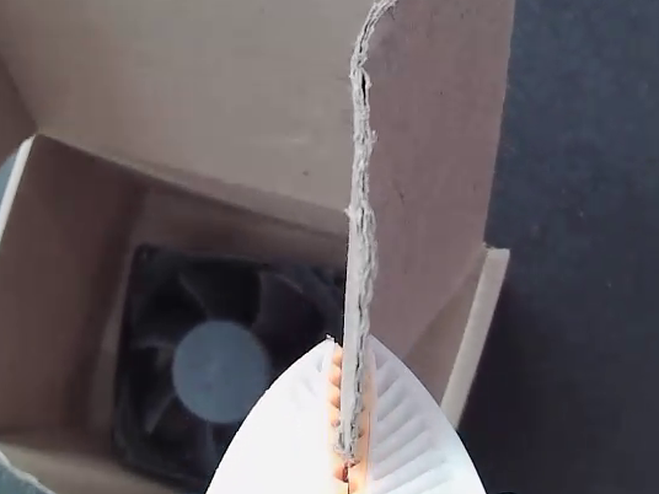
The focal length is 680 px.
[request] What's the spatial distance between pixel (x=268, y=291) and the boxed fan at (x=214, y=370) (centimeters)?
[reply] Approx. 3.8cm.
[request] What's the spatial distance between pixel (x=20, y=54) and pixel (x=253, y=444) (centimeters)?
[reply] Approx. 15.4cm.
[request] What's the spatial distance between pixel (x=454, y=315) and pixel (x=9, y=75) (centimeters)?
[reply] Approx. 16.7cm.
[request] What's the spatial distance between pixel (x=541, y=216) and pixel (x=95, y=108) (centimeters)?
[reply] Approx. 17.9cm.
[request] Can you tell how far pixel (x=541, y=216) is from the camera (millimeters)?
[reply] Approx. 269mm.
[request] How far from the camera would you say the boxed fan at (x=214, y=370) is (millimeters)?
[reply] Approx. 259mm.
